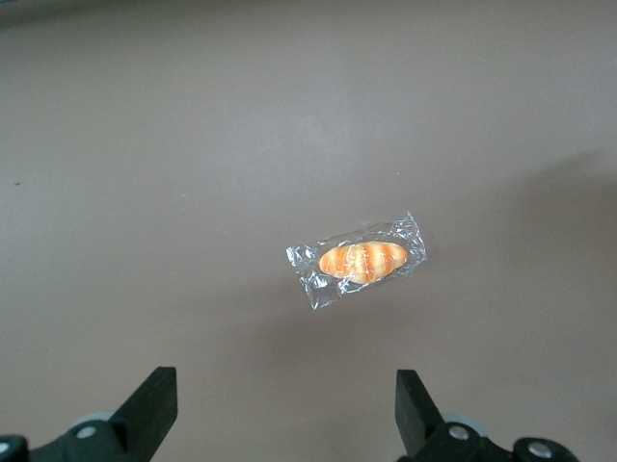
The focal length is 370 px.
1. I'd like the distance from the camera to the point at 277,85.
Maybe 56.9 cm.
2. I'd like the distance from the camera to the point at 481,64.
Maybe 56.2 cm.
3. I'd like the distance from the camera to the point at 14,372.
Maybe 62.0 cm.
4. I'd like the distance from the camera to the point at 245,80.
Maybe 56.9 cm.
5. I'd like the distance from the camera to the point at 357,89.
Maybe 56.8 cm.
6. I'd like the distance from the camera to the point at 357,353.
Maybe 60.2 cm.
